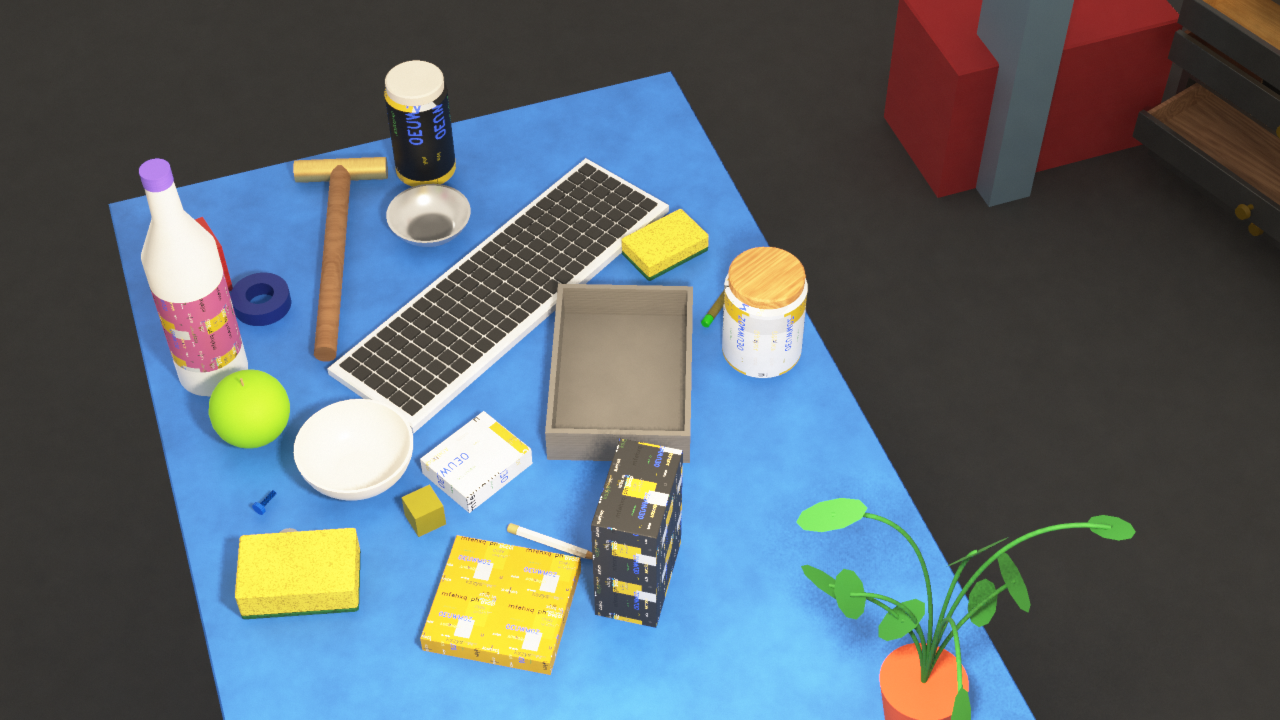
Operator: Tell me how far into the scene point (x=785, y=271) sits, measured from the camera.
(A) 4.74 m (B) 2.96 m (C) 1.85 m (D) 7.60 m
Robot: C
Operator: Depth reading at the bowl at (x=354, y=449)?
(A) 1.85 m (B) 1.05 m
Robot: A
Operator: I'd like the distance from the camera to the keyboard at (x=496, y=293).
(A) 1.98 m (B) 3.98 m
Robot: A
Operator: Has the box at (x=637, y=532) got more than 0.66 m of space between it and the camera?
(A) Yes (B) No
Robot: A
